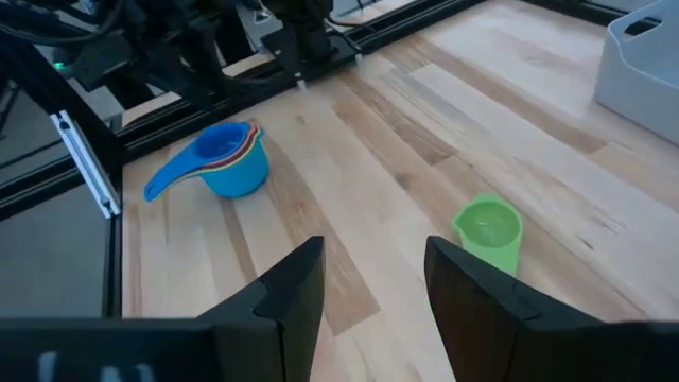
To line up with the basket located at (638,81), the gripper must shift right.
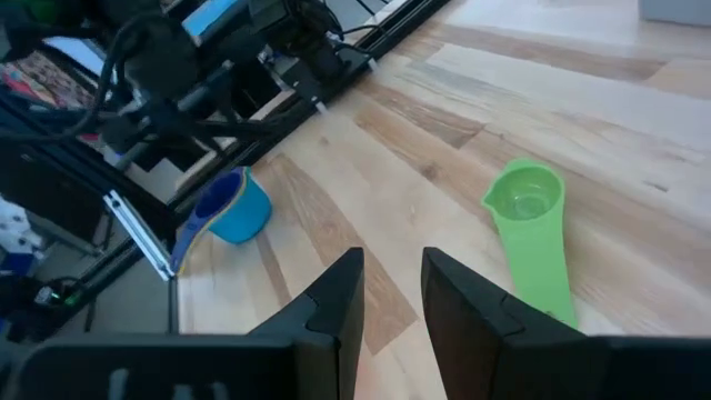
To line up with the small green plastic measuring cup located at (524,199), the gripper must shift right.
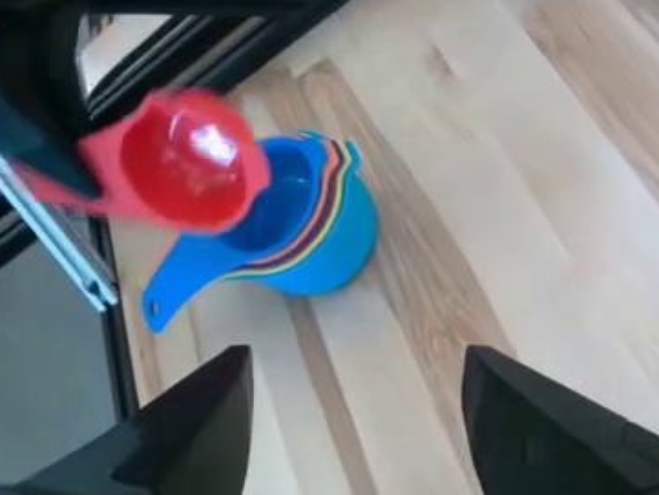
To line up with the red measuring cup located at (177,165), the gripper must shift left.
